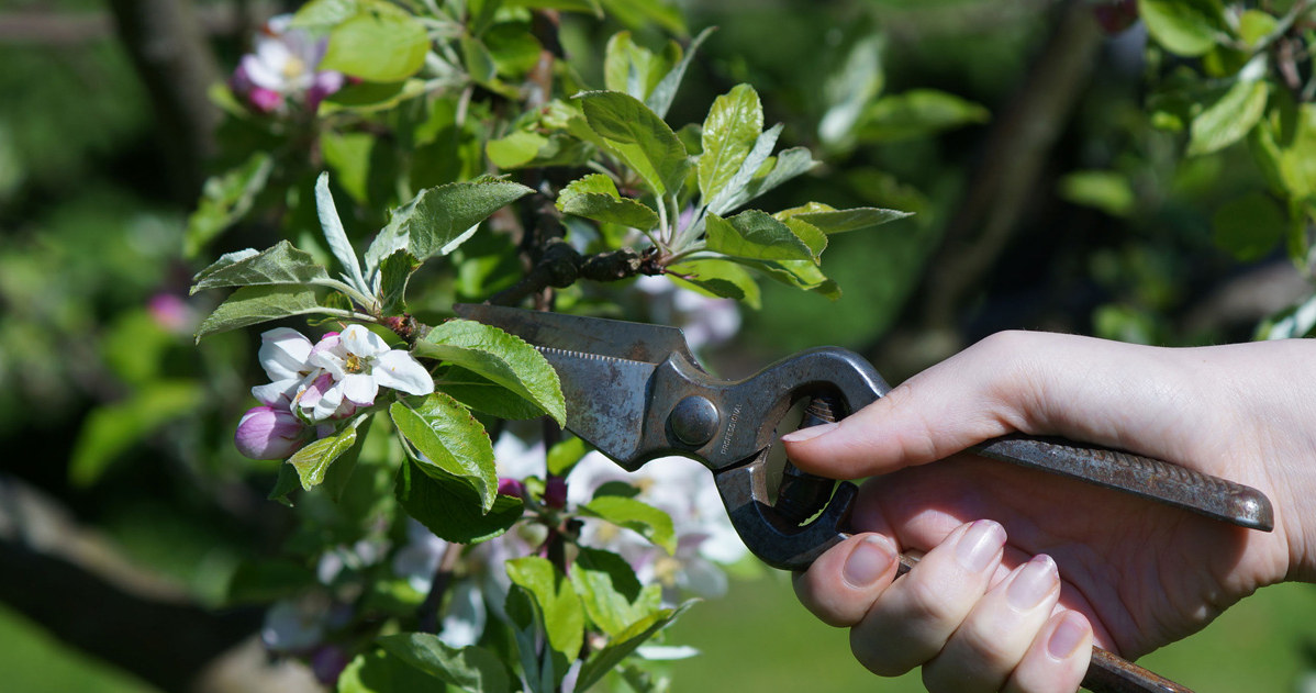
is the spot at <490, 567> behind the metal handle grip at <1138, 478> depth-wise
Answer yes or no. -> Yes.
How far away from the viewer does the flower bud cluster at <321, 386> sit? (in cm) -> Estimated at 37.4cm.
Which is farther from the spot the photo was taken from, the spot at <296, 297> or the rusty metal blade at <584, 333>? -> Probably the rusty metal blade at <584, 333>.
